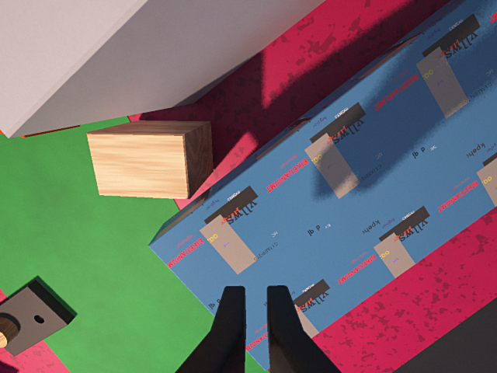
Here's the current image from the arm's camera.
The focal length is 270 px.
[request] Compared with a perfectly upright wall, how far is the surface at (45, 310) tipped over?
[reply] About 89 deg
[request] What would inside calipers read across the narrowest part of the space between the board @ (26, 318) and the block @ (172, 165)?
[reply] About 18.0cm
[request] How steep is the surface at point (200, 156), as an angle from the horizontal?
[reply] About 90 deg
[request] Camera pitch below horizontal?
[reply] About 68 deg
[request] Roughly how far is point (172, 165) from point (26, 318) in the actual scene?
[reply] About 27.3cm
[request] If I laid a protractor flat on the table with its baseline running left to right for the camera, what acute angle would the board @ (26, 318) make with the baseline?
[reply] About 36 deg
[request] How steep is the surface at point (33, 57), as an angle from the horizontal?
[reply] About 0 deg
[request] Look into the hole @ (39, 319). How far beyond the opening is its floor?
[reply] About 0.4cm
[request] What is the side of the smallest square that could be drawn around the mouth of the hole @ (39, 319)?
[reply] About 1.1cm
